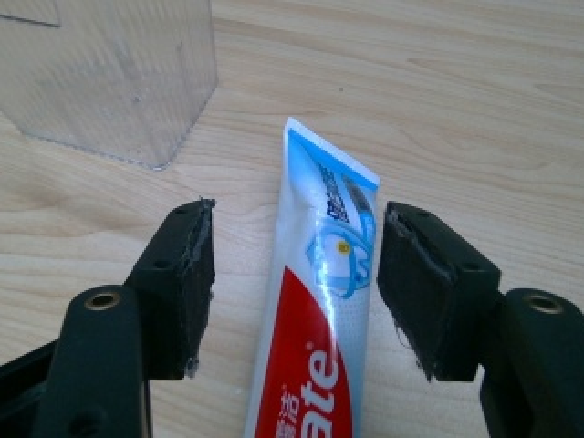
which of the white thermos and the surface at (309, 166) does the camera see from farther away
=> I can't see the white thermos here.
